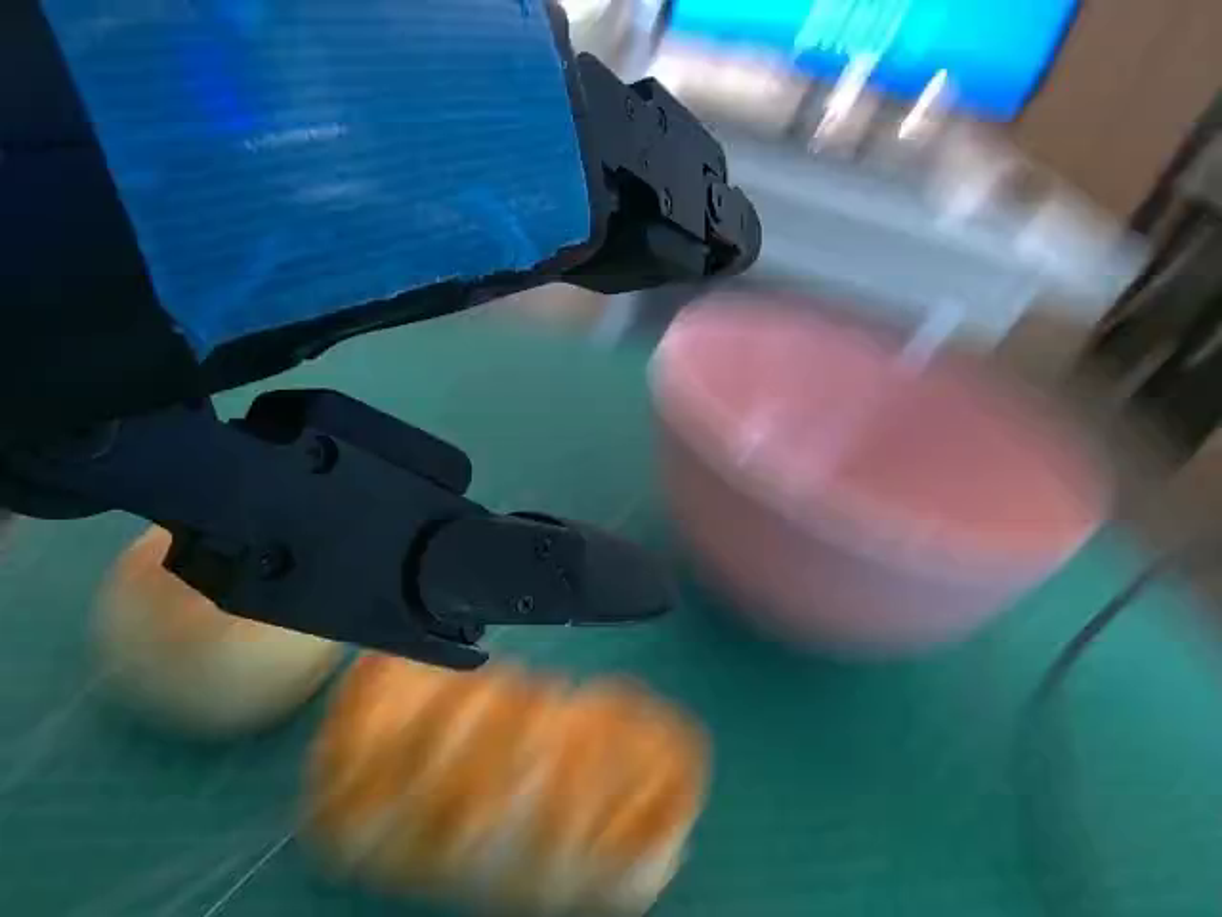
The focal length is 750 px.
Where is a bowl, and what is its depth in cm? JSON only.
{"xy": [869, 488], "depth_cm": 40.2}
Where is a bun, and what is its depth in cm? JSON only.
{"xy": [182, 640], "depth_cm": 21.2}
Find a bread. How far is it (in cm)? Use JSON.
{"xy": [506, 784], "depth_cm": 19.0}
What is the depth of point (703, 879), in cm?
23.8
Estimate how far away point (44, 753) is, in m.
0.213
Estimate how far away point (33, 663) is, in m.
0.234
